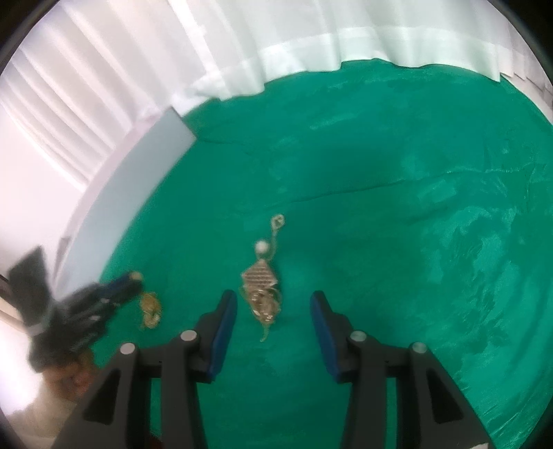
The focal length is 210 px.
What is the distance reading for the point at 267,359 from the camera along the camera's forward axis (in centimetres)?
14.9

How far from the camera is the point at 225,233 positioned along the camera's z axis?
230 millimetres

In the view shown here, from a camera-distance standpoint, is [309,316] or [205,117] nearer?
[309,316]

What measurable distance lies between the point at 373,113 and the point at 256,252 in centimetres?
23.4

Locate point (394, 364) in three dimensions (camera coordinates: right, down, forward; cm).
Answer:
(4.8, 4.9, 6.2)

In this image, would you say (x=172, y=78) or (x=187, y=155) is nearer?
(x=187, y=155)

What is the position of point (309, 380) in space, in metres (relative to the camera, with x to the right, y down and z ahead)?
(0.027, 0.105, 0.129)

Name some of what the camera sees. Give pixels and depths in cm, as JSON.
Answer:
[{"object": "pearl", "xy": [262, 247], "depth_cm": 19.9}]

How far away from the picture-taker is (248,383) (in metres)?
0.144

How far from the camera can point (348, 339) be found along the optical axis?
0.073 metres

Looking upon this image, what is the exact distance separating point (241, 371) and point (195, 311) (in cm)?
8.0

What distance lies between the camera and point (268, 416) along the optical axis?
12.3cm

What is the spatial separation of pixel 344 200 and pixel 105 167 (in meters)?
0.680

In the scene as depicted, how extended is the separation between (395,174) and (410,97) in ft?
0.558

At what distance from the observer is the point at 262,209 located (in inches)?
8.77

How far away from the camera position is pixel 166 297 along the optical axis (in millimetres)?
226

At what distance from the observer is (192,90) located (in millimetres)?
463

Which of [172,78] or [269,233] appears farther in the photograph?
[172,78]
